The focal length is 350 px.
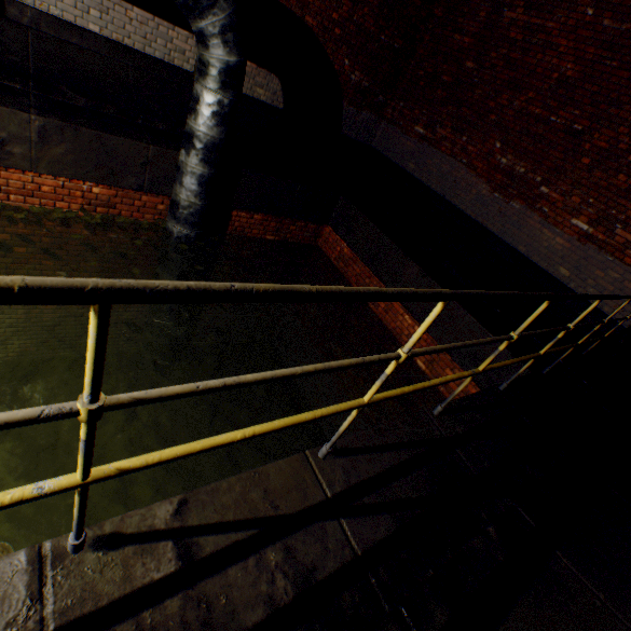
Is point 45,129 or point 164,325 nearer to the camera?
point 45,129

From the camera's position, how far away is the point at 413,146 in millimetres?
8269

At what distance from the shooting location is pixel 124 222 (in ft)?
17.5

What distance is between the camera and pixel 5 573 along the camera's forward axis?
1.25m

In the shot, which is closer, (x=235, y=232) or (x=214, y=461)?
(x=235, y=232)

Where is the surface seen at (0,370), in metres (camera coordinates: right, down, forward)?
(-5.29, 0.92, 5.89)

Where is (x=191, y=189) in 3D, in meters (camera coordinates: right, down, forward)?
(-1.81, -1.85, 5.06)

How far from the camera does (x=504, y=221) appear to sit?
671 centimetres

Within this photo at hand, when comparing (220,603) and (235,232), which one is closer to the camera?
(220,603)

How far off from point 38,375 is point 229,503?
648cm

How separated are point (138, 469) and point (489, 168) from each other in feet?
25.8

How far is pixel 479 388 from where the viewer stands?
4872 millimetres

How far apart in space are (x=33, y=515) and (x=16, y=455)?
1013mm

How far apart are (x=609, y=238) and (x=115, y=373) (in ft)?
30.1

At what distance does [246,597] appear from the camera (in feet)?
4.86

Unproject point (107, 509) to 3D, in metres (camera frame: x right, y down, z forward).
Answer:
(-3.41, 3.19, 5.76)

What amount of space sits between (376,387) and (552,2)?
26.8 ft

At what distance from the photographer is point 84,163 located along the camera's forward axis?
4.51m

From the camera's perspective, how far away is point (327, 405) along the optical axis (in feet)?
25.0

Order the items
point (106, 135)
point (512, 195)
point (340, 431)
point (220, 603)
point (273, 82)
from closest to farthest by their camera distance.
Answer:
point (220, 603), point (340, 431), point (106, 135), point (512, 195), point (273, 82)

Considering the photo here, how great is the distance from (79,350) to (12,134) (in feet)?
12.8

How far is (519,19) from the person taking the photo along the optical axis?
6363mm

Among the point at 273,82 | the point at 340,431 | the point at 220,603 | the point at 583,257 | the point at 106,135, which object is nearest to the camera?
the point at 220,603
